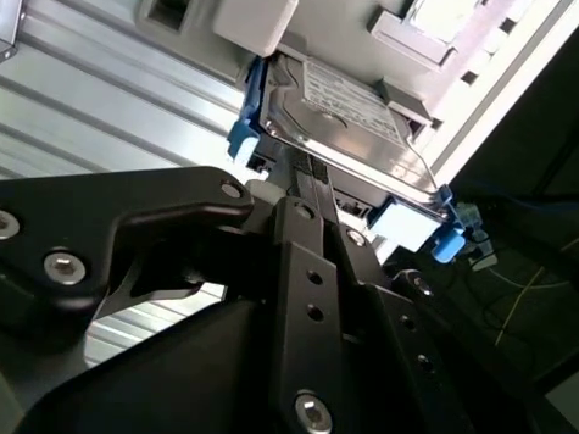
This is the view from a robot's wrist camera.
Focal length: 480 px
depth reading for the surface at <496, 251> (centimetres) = 144.5
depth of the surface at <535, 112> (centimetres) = 122.1
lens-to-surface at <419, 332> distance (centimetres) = 9.6
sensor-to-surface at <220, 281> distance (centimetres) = 11.4
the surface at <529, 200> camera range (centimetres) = 124.1
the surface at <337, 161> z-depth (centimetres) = 21.5
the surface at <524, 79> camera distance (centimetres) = 34.8
